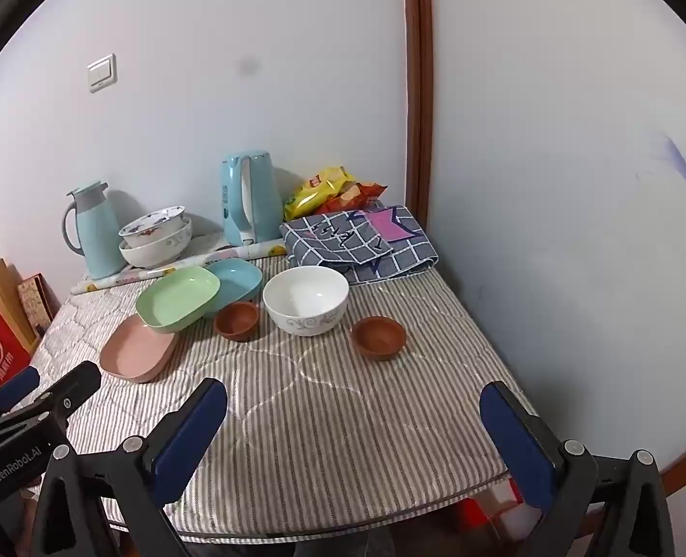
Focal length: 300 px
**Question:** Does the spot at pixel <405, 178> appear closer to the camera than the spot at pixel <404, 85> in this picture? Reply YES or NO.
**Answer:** NO.

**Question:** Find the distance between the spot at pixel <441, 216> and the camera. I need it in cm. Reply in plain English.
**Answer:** The camera is separated from the spot at pixel <441, 216> by 72 cm.

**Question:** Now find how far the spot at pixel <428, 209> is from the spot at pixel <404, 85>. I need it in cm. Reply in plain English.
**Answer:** The real-world distance between the spot at pixel <404, 85> and the spot at pixel <428, 209> is approximately 35 cm.

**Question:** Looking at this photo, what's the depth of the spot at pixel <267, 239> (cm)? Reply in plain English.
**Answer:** The camera's distance to the spot at pixel <267, 239> comes out to 63 cm.

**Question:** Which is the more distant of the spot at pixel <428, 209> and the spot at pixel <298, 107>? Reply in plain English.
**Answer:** Of the spot at pixel <428, 209> and the spot at pixel <298, 107>, the one with the larger depth is the spot at pixel <428, 209>.

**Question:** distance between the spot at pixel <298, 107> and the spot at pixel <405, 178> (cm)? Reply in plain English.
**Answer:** Straight-line distance, the spot at pixel <298, 107> to the spot at pixel <405, 178>: 35 cm.

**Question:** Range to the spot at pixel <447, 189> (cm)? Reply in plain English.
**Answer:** Measured from the camera, the spot at pixel <447, 189> is 67 cm away.

